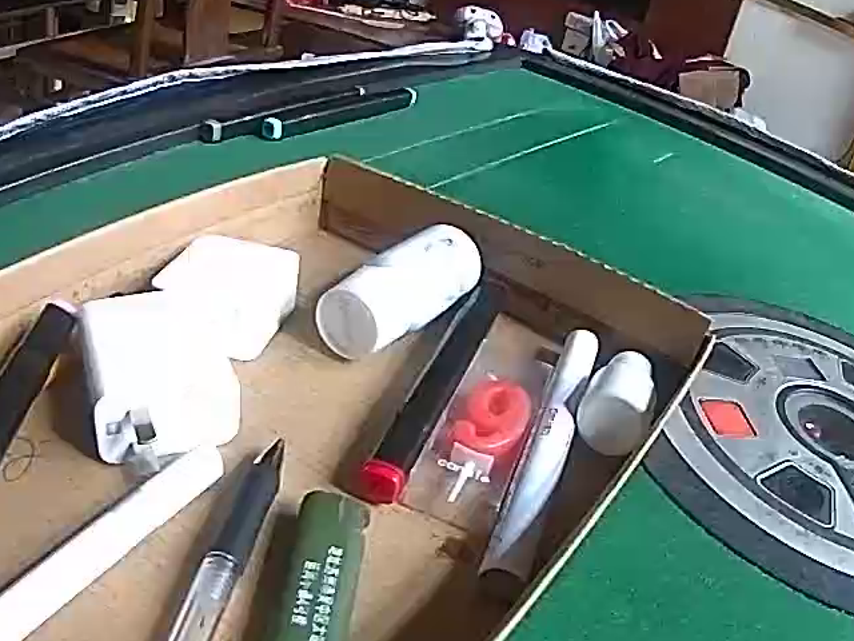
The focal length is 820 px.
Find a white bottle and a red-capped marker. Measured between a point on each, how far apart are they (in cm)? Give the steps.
White bottle: pixel (398, 305), depth ≈ 29.5 cm
Red-capped marker: pixel (431, 411), depth ≈ 27.1 cm
Difference across the image ≈ 4.3 cm
Depth difference = 29.5 − 27.1 = 2.4 cm
Straight-line distance = √(difference across the image² + depth difference²) = √(4.3² + 2.4²) = 4.9 cm
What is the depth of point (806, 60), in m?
2.160
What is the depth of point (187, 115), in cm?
45.7
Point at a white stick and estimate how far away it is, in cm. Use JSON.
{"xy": [58, 585], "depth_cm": 18.8}
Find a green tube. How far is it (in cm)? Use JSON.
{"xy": [311, 625], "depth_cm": 19.7}
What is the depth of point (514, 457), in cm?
27.6
